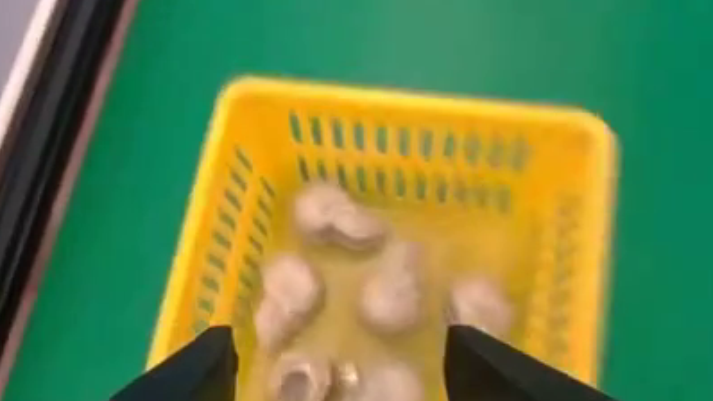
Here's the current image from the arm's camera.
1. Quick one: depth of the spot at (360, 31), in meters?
about 0.244 meters
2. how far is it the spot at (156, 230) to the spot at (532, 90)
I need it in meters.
about 0.153 meters
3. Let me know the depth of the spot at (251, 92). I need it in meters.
about 0.172 meters
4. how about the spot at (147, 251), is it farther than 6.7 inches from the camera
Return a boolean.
true
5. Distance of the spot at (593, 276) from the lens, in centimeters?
about 14.7 centimeters
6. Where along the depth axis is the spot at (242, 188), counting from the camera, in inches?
about 7.3 inches
